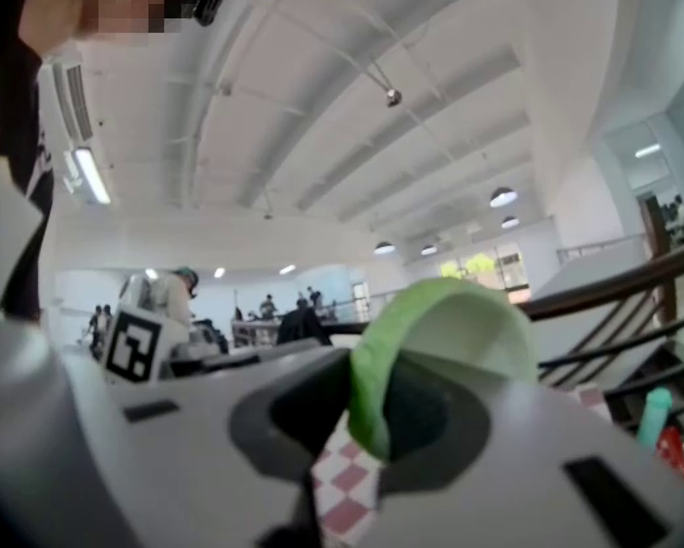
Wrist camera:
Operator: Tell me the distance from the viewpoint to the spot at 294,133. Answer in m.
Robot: Looks like 2.66 m.
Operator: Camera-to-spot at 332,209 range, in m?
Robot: The spot at 332,209 sits about 5.73 m away.
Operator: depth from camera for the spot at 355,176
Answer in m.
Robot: Roughly 4.29 m.
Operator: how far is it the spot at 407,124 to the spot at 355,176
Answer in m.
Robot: Best guess: 1.75 m.
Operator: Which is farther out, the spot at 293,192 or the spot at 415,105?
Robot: It's the spot at 293,192.
